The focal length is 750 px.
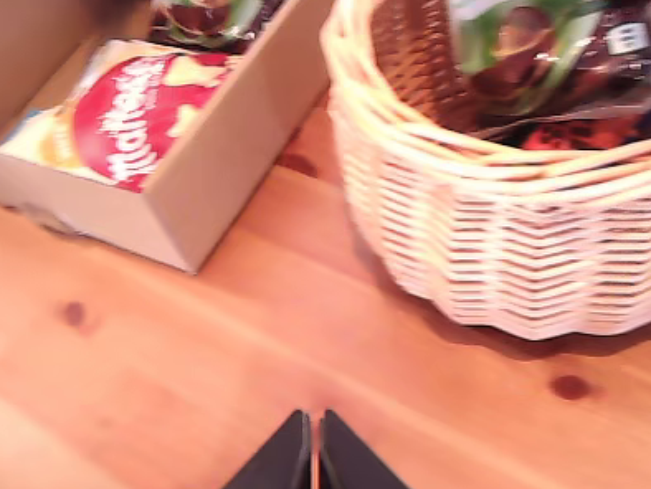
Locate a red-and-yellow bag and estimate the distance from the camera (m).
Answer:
(134, 116), 0.415 m

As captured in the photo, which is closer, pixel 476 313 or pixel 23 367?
pixel 476 313

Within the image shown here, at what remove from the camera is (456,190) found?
24.9cm

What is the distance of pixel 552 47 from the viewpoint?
0.29m

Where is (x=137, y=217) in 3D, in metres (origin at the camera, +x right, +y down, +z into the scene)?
(-0.088, -0.013, 0.349)

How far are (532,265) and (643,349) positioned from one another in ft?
0.28

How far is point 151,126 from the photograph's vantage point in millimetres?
409

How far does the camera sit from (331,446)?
113 mm

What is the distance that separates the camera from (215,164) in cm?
37.1

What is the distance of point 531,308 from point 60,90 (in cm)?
35.8

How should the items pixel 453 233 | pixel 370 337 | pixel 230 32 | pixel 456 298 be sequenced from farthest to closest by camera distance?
pixel 230 32 > pixel 370 337 > pixel 456 298 > pixel 453 233

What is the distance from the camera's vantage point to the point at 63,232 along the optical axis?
42.1cm

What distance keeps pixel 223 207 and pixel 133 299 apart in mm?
68

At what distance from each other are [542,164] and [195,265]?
0.20 metres

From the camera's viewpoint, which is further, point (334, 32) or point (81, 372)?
point (81, 372)

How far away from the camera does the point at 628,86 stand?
29.0 centimetres

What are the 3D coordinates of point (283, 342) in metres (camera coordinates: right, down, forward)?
(-0.020, 0.047, 0.354)

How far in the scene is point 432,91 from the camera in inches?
14.79
